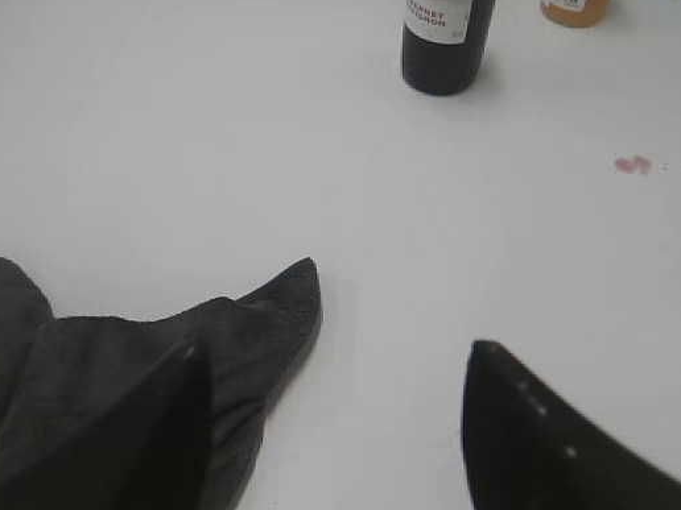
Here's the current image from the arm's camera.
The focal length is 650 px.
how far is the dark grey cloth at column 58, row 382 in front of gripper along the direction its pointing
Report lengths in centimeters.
14.9 cm
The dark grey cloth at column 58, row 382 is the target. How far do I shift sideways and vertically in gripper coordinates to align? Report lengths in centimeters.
left 12.3 cm and down 10.0 cm
